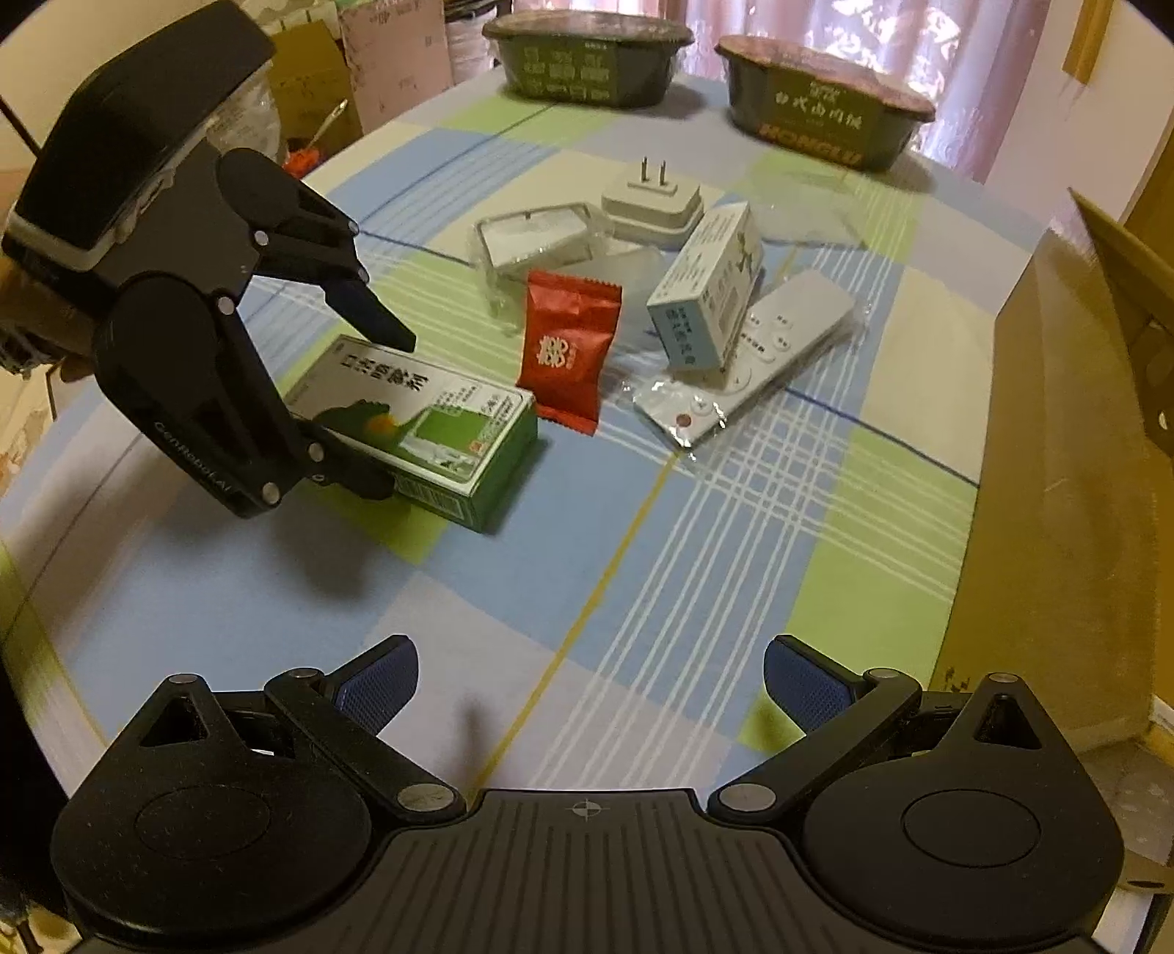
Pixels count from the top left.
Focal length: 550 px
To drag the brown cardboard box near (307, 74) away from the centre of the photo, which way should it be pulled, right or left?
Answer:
left
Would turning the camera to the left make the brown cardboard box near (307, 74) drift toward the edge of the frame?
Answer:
no
